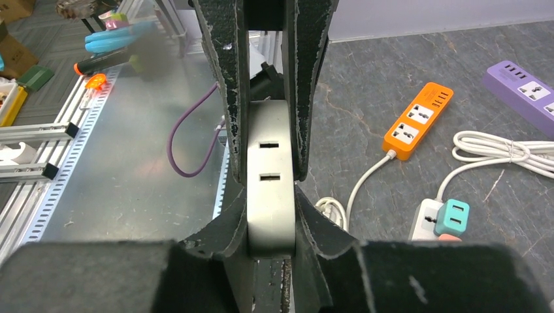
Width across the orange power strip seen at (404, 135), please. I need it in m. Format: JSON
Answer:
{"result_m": 0.050}
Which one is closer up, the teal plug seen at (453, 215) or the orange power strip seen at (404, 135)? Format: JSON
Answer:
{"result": "teal plug"}
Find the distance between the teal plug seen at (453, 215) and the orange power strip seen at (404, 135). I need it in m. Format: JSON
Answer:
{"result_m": 0.162}
